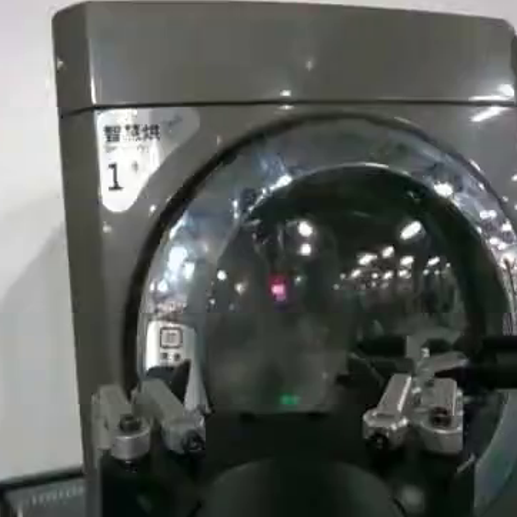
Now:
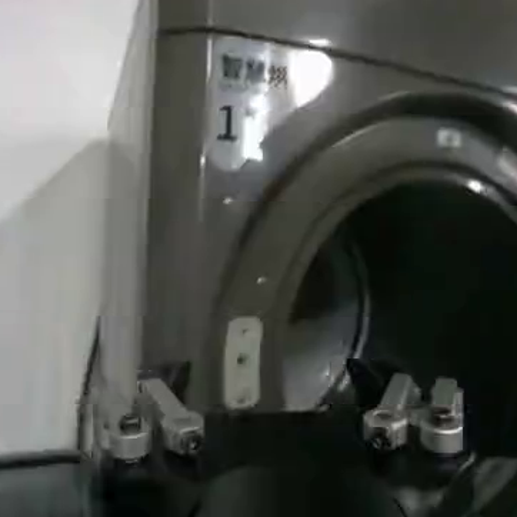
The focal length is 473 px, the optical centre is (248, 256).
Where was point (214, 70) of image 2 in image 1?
[100, 138]
